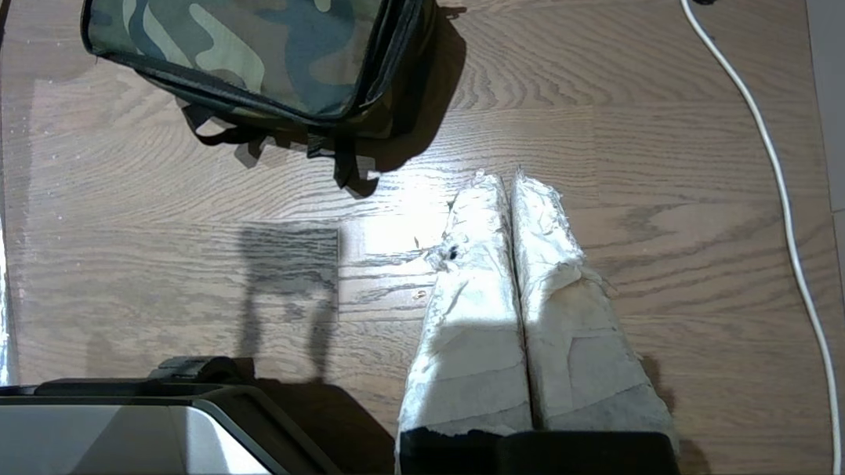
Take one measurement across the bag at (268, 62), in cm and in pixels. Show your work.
True size ~ 34.7 cm
Edges: (115, 62), (429, 62)
Apparent size = 429 - 115 = 314 px
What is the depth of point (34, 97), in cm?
68.9
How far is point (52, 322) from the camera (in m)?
0.650
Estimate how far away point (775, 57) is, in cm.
62.1
